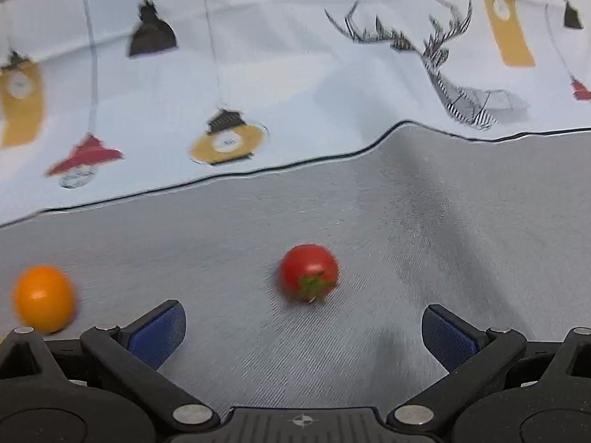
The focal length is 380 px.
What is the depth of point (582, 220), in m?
0.216
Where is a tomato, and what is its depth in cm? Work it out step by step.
Position in the image: (309, 267)
Opposite edges: (279, 273), (338, 273)
Span in the image = 338 - 279 = 59 px
Real span ≈ 3.0 cm
Depth = focal length · real span / span in the image = 380 · 3.0 / 59 = 19.3 cm
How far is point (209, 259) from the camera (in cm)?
21.3
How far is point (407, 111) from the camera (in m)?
0.298
